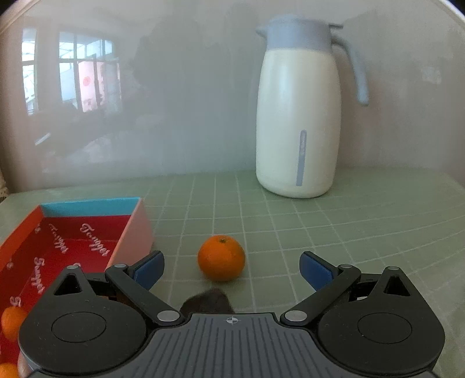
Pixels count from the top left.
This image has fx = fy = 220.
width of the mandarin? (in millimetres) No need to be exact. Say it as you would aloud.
forty-two millimetres
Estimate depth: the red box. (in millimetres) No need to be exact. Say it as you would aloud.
two hundred twenty-eight millimetres
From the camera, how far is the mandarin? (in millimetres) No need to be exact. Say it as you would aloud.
one hundred seventy-four millimetres
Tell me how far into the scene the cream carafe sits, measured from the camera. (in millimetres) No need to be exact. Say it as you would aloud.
two hundred fifty-three millimetres
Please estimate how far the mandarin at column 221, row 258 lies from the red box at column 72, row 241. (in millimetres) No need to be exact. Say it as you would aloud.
two hundred ten millimetres
